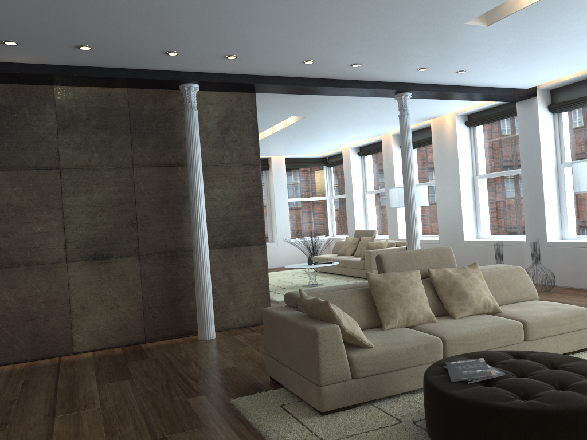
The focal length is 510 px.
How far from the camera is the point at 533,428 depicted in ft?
7.54

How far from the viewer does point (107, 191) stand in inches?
222

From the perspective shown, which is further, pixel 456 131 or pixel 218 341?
pixel 456 131

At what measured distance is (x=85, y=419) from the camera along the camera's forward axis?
3.54m

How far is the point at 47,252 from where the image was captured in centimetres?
539

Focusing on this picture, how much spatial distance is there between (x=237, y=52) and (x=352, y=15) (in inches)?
51.5

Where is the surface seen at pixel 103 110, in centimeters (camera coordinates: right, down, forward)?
(-211, -121, 565)

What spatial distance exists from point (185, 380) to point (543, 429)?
2885 millimetres

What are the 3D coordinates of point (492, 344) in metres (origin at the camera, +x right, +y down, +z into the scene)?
(1.48, 0.93, 3.80)

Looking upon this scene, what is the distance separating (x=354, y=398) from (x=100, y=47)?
3.77m

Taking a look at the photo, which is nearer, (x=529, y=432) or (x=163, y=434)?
(x=529, y=432)

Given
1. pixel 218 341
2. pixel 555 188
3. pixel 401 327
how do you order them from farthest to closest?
pixel 555 188 → pixel 218 341 → pixel 401 327

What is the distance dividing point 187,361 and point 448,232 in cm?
639

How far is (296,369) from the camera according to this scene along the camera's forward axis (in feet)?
11.6

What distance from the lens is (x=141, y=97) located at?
5816 mm

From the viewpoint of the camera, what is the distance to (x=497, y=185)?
8985mm

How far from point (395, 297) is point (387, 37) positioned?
2578 mm

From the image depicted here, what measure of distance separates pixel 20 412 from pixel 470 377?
3.21 meters

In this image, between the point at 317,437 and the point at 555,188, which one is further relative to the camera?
the point at 555,188

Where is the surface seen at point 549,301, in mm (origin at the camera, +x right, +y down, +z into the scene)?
(3308, 1048, 6570)

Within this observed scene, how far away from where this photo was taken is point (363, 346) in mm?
3481

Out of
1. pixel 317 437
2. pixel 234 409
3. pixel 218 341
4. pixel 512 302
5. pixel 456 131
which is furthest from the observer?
pixel 456 131

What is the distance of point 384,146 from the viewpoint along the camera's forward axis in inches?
454
